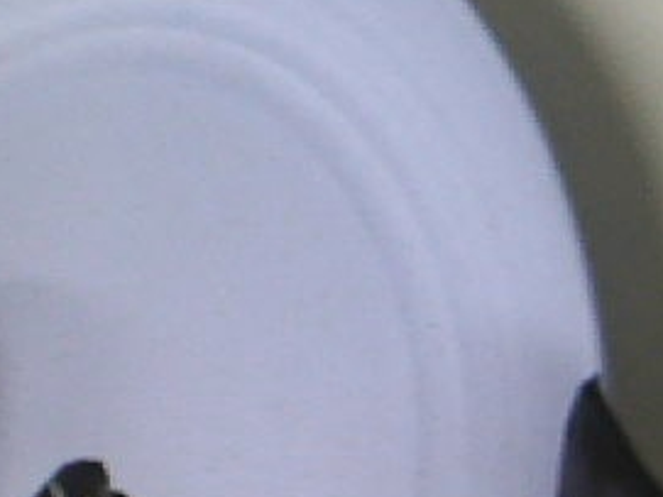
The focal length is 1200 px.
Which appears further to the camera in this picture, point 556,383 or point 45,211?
point 45,211

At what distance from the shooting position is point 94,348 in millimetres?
229

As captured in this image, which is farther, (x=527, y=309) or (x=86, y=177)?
(x=86, y=177)

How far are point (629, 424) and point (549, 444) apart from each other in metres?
0.012

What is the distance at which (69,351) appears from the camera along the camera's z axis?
23.2 cm

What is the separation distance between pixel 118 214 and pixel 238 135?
30 millimetres

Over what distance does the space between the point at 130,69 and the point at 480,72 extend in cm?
8.1

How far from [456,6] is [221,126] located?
0.185 ft

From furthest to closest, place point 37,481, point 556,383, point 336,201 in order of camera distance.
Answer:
1. point 37,481
2. point 336,201
3. point 556,383

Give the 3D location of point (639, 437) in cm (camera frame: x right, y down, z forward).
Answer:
(4.5, 2.7, 17.8)

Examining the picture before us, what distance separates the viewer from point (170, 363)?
0.220 m

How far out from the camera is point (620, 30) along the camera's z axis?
0.191 meters

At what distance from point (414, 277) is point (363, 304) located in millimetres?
10

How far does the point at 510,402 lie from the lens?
0.615 feet

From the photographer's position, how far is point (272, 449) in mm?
206

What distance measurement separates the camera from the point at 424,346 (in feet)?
0.644

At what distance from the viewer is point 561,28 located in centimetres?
19.5

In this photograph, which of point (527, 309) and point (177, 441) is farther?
point (177, 441)

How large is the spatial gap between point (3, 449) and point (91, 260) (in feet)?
0.133

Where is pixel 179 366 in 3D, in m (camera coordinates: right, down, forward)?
(-0.028, 0.021, 0.219)

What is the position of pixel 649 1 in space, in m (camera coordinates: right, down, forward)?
(0.050, -0.039, 0.189)

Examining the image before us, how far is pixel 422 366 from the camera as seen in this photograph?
0.643ft

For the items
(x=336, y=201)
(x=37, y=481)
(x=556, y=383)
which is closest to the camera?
(x=556, y=383)
